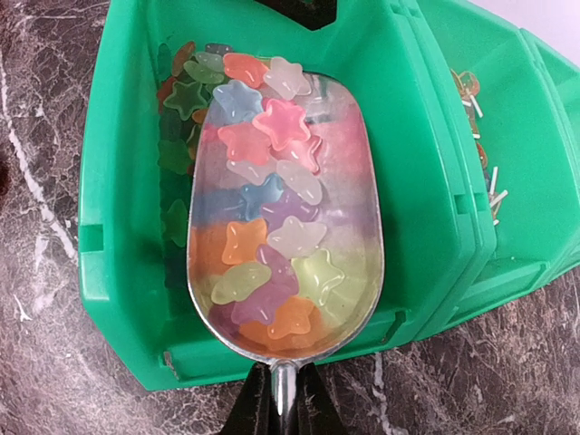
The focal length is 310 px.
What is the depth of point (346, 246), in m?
0.10
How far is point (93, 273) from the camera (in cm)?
6.7
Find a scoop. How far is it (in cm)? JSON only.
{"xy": [286, 258], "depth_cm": 9.6}
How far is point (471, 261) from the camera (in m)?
0.10
